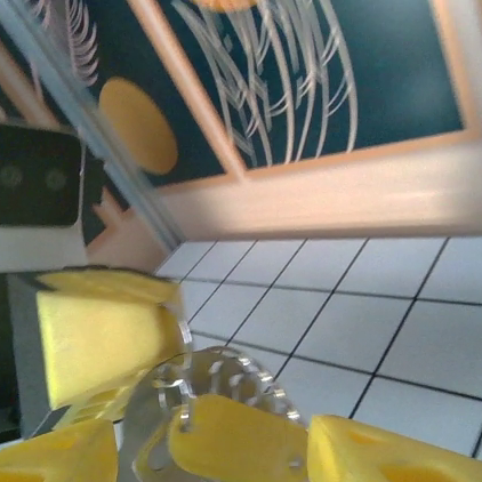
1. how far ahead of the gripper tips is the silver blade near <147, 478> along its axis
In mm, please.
9 millimetres
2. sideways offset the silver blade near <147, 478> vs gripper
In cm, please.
left 1.5 centimetres
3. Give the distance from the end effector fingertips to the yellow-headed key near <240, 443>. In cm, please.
1.9 centimetres
